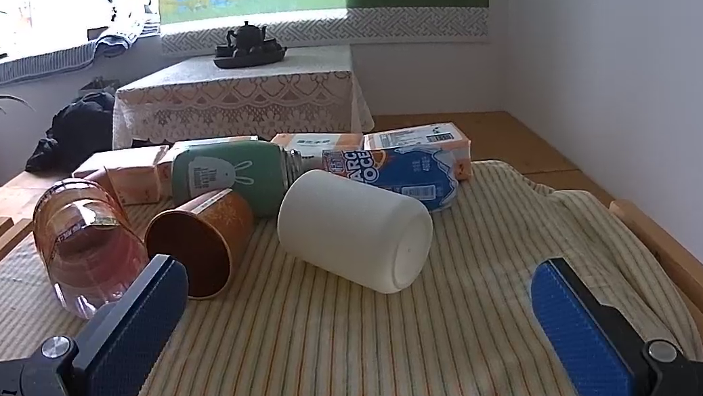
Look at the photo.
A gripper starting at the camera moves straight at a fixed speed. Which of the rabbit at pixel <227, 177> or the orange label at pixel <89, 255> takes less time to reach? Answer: The orange label.
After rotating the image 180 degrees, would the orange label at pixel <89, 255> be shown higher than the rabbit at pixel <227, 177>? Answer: Yes.
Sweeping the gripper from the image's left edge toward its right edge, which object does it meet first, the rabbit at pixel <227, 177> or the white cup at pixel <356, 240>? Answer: The rabbit.
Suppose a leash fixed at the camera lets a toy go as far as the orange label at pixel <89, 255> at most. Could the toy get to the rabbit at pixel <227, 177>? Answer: No.
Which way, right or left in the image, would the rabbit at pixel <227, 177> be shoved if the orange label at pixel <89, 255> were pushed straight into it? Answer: Right.
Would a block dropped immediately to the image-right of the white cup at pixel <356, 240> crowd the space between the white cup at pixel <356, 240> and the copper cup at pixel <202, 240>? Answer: No.
